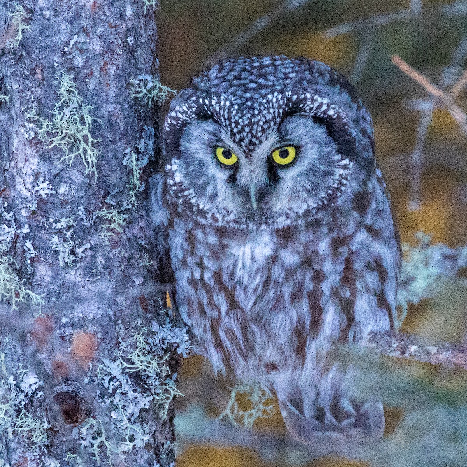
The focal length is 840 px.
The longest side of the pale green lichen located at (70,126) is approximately 6 cm.
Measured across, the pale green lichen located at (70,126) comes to 3 cm.
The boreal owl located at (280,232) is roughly 13 cm across.
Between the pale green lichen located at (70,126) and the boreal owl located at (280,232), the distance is 13 cm.
